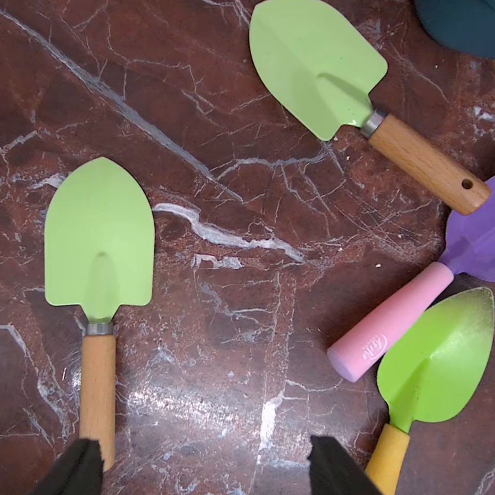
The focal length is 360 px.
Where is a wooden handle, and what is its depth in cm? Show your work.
Pixel: (452, 183)
Endpoints: (378, 127), (480, 205)
Span in pixels = √((480 - 378)² + (205 - 127)²) = 128 px
Real span ≈ 7.9 cm
Distance from the camera = focal length × real span / span in pixels = 360 × 7.9 / 128 = 22.2 cm
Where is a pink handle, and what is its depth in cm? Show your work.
Pixel: (363, 345)
Endpoints: (337, 370), (444, 265)
Span in pixels = √((444 - 337)² + (370 - 265)²) = 150 px
Real span ≈ 10.5 cm
Distance from the camera = focal length × real span / span in pixels = 360 × 10.5 / 150 = 25.2 cm
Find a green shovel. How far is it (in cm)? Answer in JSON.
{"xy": [100, 230], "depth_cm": 25.0}
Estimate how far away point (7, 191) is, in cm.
25.1
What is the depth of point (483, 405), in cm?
27.3
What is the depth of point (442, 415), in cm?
26.6
